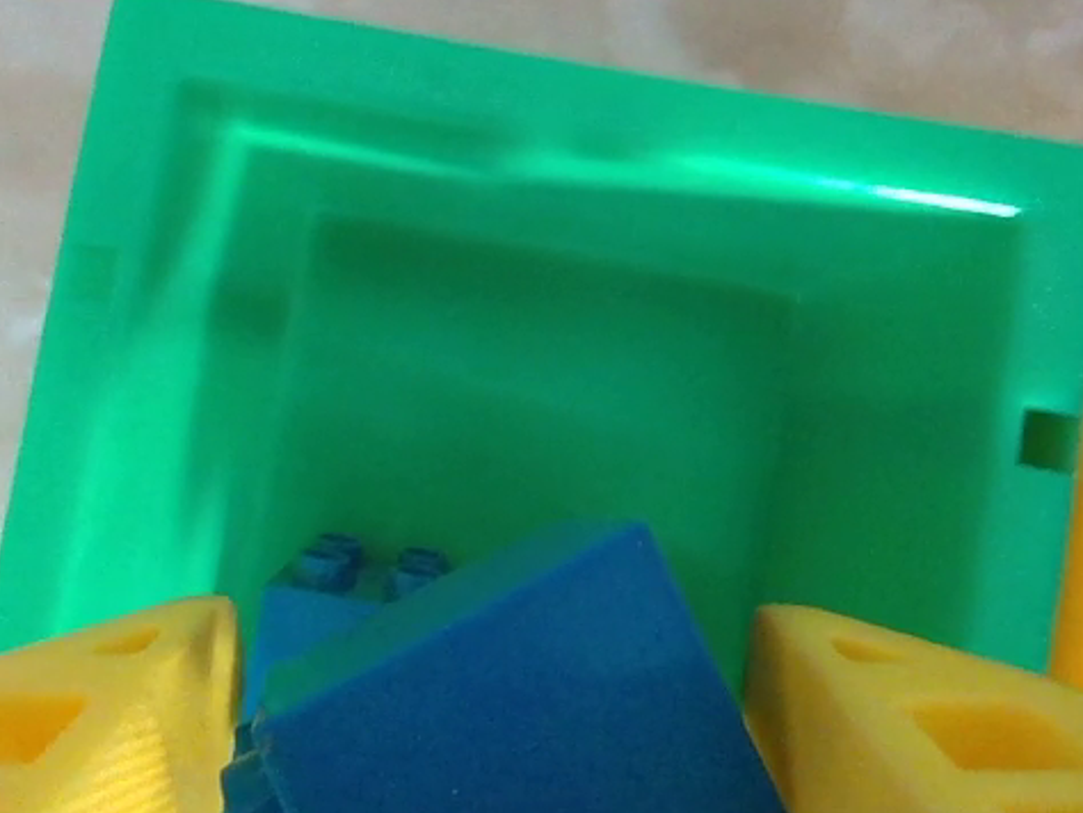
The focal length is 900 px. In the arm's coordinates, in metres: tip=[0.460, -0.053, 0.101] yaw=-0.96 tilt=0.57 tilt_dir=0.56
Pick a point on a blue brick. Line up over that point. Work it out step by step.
Blue brick: pixel (535, 706)
Going straight down, the gripper lands at: (495, 648)
Offset right in the picture: about 0.003 m
Offset up in the picture: about -0.001 m
Picture right, in the arm's axes = (cos(yaw), sin(yaw)) = (cos(-0.96), sin(-0.96)) = (0.574, -0.819)
Picture up, in the arm's axes = (-sin(yaw), cos(yaw)) = (0.819, 0.574)
Move = offset right * picture right + offset up * picture up = 0.003 * (0.574, -0.819) + (-0.001) * (0.819, 0.574) = (0.001, -0.003) m
New position = tip + move = (0.460, -0.053) + (0.001, -0.003) = (0.461, -0.056) m
Length of the move = sqrt(0.001^2 + (-0.003)^2) = 0.003 m
Lined up before moving (within 0.02 m)? 0.003 < 0.02, so yes
